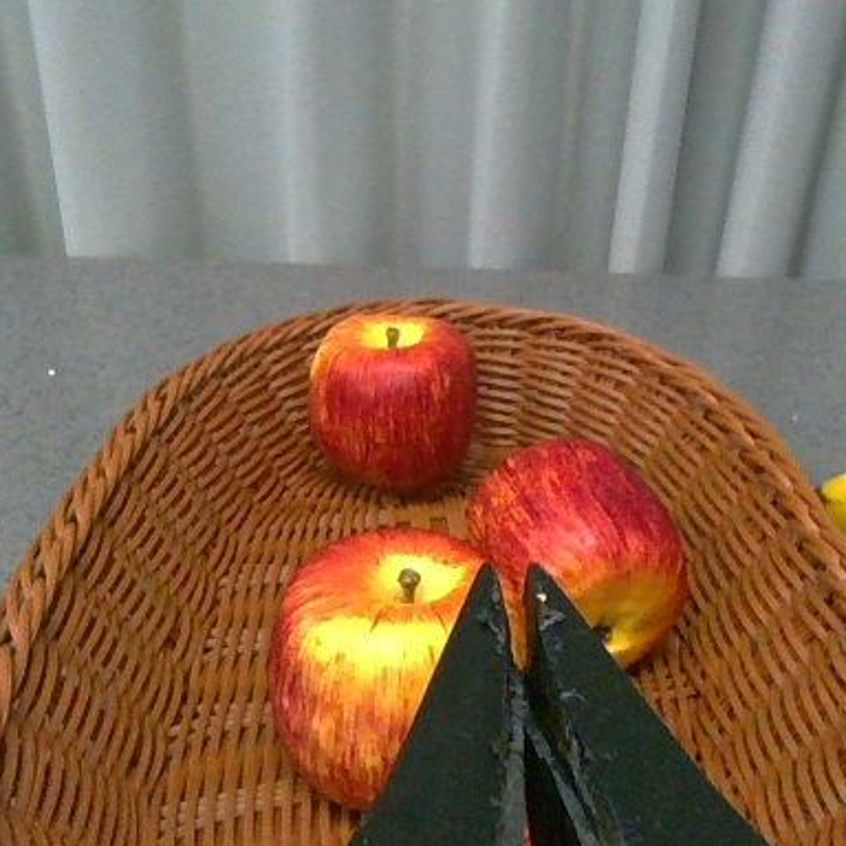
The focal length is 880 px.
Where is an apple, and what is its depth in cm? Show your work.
Location: (358, 655)
Edges: (300, 767), (405, 530)
Apparent span = sqrt((405 - 300)**2 + (767 - 530)**2) = 259 px
True span ~ 6.9 cm
Depth = focal length * true span / apparent span = 880 * 6.9 / 259 = 23.4 cm
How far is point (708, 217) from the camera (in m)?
0.646
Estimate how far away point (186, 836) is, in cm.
23.3
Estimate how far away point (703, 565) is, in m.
0.309
